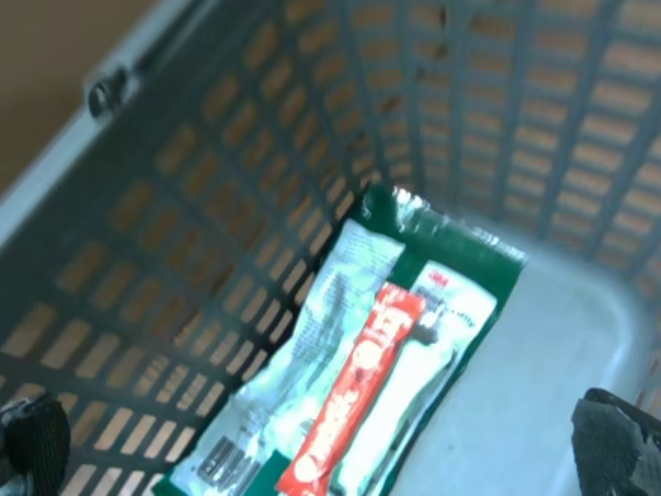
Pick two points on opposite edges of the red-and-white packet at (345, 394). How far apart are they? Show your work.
True size ≈ 2.6 cm
Edges: (332, 388), (369, 407)
Size in pixels = √((369 - 332)² + (407 - 388)²) = 42 px
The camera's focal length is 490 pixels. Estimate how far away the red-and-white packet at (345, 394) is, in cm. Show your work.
Depth = focal length × true size / size in pixels = 490 × 2.6 / 42 = 30.3 cm
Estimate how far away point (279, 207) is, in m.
0.327
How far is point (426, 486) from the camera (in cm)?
32.7
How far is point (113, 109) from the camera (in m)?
0.210
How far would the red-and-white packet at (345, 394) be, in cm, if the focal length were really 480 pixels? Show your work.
Depth = focal length × true size / size in pixels = 480 × 2.6 / 42 = 29.7 cm
